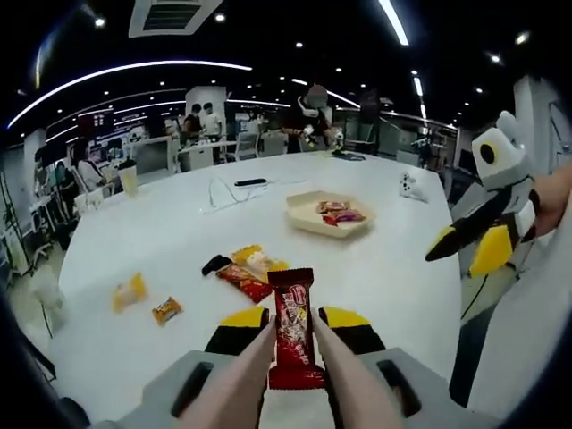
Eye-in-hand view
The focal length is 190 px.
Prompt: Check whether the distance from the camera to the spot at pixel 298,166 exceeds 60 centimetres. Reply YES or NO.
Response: YES

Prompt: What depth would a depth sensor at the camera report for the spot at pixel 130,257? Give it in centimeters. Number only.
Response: 26.7

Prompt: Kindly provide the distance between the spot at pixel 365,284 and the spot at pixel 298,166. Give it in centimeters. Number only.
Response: 84.7

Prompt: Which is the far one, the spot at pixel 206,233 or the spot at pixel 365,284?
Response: spot at pixel 206,233

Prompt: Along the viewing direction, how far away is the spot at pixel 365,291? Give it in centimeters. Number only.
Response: 24.0

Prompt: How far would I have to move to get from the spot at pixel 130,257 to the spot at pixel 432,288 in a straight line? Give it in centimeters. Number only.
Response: 54.9

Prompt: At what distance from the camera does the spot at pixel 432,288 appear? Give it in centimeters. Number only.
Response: 22.9

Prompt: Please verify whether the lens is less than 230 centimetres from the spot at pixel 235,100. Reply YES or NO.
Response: NO

